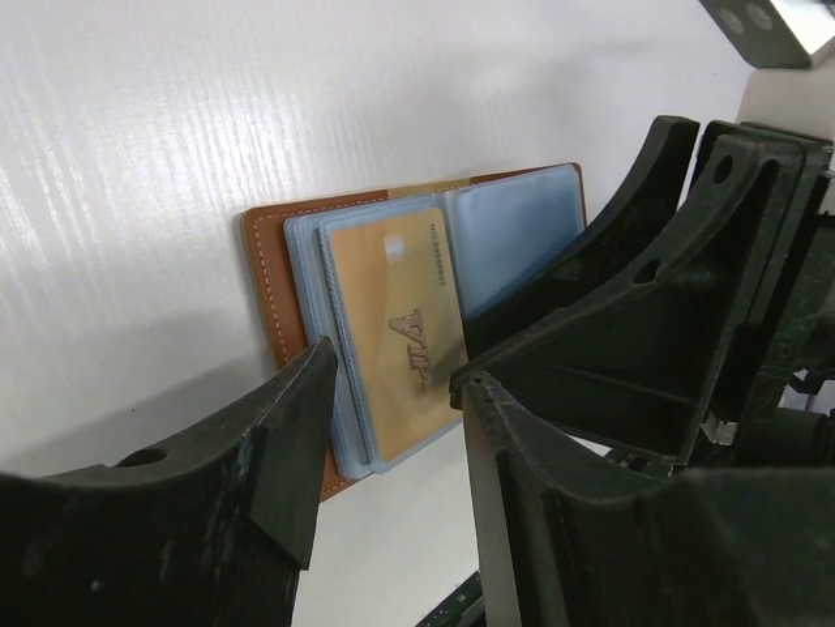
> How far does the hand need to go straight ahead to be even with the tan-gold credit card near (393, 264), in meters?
In the gripper's forward direction, the gap from the tips to the tan-gold credit card near (393, 264) measures 0.054 meters.
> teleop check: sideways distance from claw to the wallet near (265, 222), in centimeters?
The lateral shift required before the jaws line up with the wallet near (265, 222) is 4.4 centimeters left.
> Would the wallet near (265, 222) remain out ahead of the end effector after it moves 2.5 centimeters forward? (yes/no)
yes
